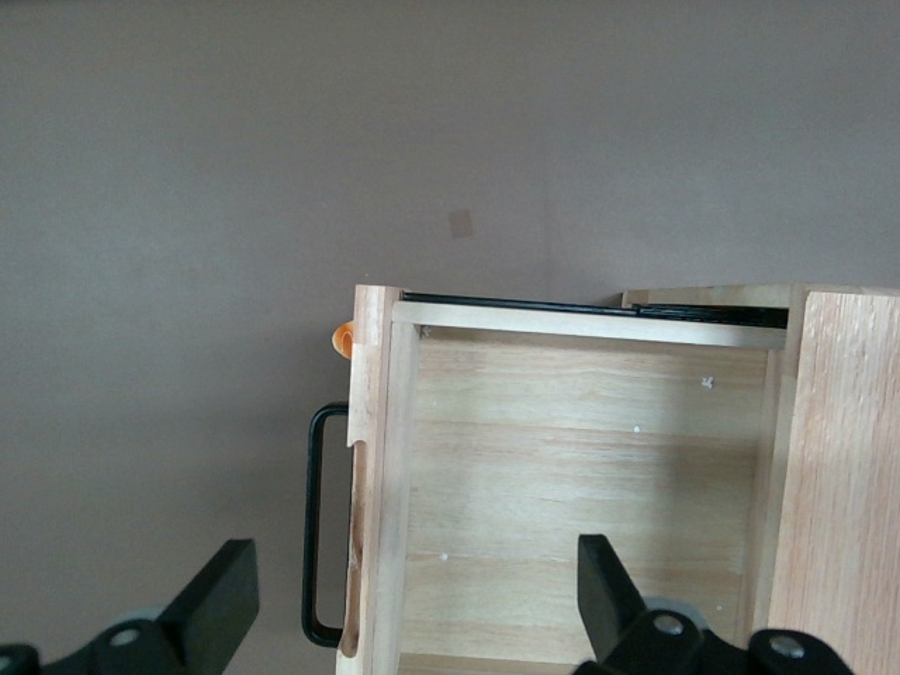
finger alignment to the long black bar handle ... left 8 cm, down 18 cm
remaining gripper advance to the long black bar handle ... 18 cm
